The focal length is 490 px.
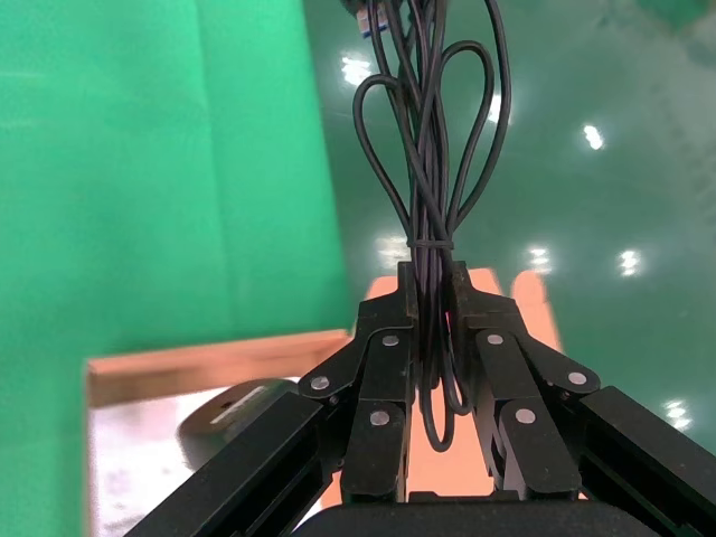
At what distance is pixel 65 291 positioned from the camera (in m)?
0.353

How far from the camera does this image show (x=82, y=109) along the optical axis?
0.405m

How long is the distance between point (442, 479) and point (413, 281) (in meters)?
0.284

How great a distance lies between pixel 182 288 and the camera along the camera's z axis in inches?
15.33

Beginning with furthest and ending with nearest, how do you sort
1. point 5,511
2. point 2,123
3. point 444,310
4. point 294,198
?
point 294,198 > point 2,123 > point 5,511 > point 444,310

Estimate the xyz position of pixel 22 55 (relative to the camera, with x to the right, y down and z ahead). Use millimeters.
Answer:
(-255, -163, 397)

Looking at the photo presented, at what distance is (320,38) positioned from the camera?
57.1cm

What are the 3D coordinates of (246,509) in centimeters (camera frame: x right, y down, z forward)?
(-1.8, 3.9, 8.1)

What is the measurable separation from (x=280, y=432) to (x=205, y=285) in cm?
32.6

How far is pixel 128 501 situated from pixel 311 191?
29.2cm

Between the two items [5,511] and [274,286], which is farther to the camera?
[274,286]

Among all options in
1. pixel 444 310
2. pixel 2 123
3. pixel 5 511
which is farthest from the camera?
pixel 2 123

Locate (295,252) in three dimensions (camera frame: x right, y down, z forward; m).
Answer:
(-0.054, -0.014, 0.445)

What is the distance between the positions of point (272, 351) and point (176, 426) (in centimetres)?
8.1

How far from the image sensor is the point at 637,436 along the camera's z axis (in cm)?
8.1

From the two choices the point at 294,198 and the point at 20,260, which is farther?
the point at 294,198

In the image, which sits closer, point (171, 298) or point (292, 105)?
point (171, 298)

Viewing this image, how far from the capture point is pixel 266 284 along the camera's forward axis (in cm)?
42.1

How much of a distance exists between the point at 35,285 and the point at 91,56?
0.203 meters

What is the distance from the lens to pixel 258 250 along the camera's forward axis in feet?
1.409

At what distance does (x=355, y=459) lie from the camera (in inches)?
3.17

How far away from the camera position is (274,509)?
87 mm

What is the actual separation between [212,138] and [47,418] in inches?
10.05
